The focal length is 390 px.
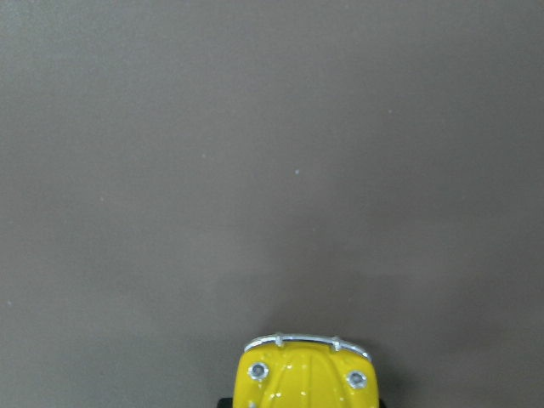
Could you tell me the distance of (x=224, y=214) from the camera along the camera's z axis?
0.15 m

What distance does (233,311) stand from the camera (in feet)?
0.51

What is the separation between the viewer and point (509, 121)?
138 millimetres

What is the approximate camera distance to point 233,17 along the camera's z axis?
5.54 inches

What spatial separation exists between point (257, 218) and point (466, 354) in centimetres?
9.5

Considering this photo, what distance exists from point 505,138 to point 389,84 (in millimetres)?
45

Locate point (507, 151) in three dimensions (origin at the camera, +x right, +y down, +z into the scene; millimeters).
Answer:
(83, -19, 139)

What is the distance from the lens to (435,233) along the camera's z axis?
0.477 ft

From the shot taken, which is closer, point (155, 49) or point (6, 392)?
point (155, 49)

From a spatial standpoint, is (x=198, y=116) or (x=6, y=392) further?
(x=6, y=392)

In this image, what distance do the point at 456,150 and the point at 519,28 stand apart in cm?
4.5

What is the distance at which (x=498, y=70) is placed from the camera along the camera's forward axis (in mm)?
136

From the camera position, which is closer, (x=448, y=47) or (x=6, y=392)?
(x=448, y=47)

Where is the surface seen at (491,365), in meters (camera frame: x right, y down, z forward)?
(0.084, 0.061, 0.151)

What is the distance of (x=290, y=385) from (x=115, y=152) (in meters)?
0.10

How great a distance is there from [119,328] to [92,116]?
85 mm

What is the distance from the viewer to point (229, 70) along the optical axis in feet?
0.47

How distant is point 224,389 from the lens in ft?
0.53

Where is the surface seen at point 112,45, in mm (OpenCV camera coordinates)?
(-59, -59, 146)

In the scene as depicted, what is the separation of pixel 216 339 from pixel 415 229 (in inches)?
3.50

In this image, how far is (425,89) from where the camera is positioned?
0.455ft
